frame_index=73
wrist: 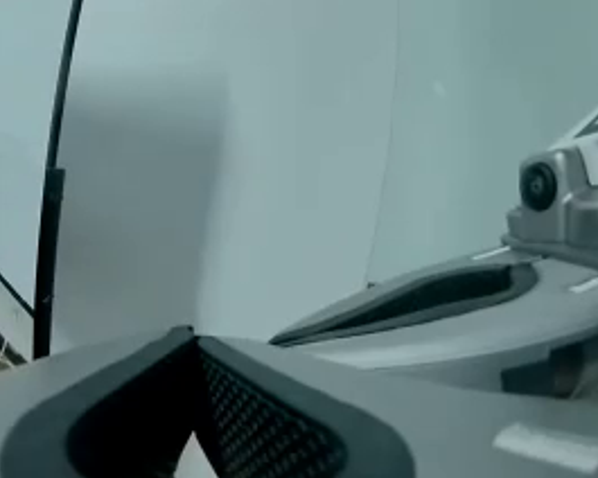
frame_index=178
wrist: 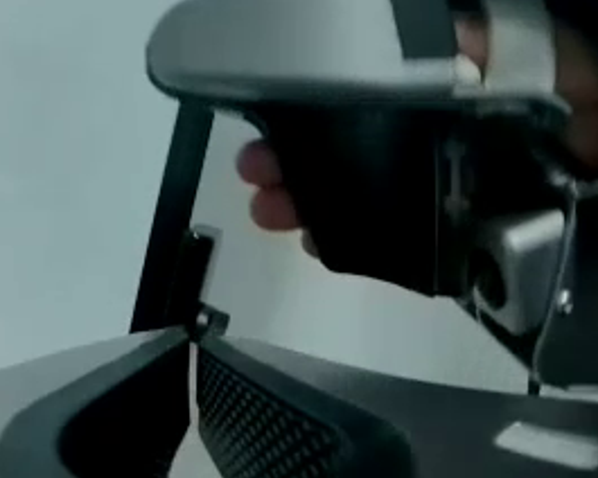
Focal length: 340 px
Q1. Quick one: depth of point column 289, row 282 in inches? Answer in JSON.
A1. {"value_in": 25.4}

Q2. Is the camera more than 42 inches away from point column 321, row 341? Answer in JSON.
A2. {"value": false}

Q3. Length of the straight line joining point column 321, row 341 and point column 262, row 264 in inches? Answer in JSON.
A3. {"value_in": 7.4}

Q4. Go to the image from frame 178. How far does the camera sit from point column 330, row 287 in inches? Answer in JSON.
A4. {"value_in": 25.8}

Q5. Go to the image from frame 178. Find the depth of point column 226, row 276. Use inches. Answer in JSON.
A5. {"value_in": 24.8}

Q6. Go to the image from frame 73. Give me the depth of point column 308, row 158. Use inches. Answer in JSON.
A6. {"value_in": 31.8}

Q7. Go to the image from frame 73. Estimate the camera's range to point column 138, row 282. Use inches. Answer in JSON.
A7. {"value_in": 40.1}

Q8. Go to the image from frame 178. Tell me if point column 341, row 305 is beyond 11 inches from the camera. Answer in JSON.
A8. {"value": true}

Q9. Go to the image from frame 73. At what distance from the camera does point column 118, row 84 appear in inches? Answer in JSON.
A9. {"value_in": 37.3}

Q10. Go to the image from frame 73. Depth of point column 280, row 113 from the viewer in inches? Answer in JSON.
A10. {"value_in": 31.8}

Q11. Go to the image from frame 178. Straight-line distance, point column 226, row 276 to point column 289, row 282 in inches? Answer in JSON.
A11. {"value_in": 4.6}

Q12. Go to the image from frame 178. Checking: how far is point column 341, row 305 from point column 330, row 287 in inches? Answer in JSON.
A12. {"value_in": 1.7}

